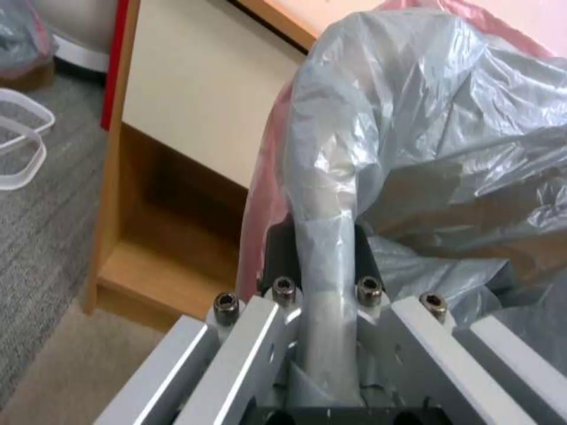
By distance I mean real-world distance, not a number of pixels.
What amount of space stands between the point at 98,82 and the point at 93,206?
0.49 m

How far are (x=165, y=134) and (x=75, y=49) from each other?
71.1 cm

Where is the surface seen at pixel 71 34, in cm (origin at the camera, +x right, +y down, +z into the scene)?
(-60.0, -37.9, 80.5)

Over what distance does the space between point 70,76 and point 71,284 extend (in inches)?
25.10

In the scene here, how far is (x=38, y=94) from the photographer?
0.75m

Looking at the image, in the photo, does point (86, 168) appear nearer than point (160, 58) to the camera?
No

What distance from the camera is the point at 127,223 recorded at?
52.1 centimetres

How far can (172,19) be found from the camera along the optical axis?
301 mm

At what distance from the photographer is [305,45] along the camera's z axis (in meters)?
0.31

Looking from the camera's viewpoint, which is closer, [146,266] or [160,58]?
[160,58]

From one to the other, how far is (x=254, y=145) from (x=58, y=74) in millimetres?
846

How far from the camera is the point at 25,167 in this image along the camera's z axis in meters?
0.58

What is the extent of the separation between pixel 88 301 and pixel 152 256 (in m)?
0.11

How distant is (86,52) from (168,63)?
727mm

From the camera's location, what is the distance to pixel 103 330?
458 mm

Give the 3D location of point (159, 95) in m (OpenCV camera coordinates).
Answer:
(-0.144, -0.102, 0.332)

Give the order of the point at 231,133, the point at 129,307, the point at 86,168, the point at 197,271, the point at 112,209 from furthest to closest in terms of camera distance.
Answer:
the point at 86,168 → the point at 197,271 → the point at 129,307 → the point at 112,209 → the point at 231,133

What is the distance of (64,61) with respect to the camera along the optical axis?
847mm

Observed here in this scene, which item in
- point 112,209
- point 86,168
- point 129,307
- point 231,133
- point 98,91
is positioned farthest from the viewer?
point 98,91

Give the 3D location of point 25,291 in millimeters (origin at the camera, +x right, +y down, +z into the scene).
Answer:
(-400, 91, 443)

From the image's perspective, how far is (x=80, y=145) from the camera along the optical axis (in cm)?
71.2

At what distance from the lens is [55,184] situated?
23.62 inches

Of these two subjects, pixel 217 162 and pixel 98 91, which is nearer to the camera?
pixel 217 162
